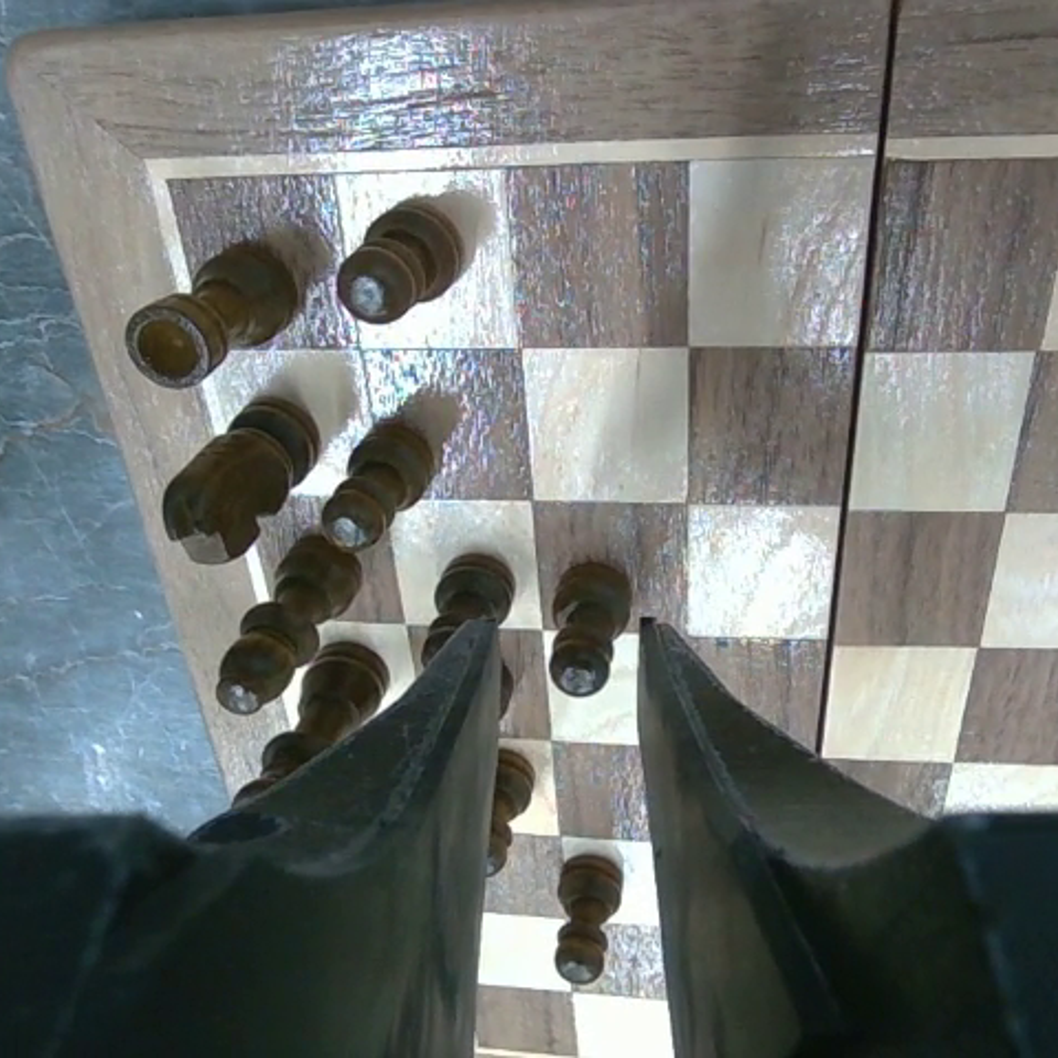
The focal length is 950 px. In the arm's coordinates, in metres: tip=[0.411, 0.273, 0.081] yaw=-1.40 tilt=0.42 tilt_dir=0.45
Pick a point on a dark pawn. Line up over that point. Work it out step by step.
Dark pawn: at (587, 624)
Where the gripper would land: (594, 527)
Gap right in the image ≈ 0.000 m
Gap up in the image ≈ -0.013 m
Image right, in the arm's axes = (cos(yaw), sin(yaw)) = (cos(-1.40), sin(-1.40)) = (0.170, -0.985)
Image up, in the arm's axes = (-sin(yaw), cos(yaw)) = (0.985, 0.170)
Move = gap right × image right + gap up × image up = 0.000 × (0.170, -0.985) + (-0.013) × (0.985, 0.170) = (-0.013, -0.002) m
Target = tip + move = (0.411, 0.273) + (-0.013, -0.002) = (0.398, 0.271) m
Length of the move = √((-0.013)² + (-0.002)²) = 0.013 m
Lined up to begin with (within 0.02 m)? 0.013 < 0.02, so yes
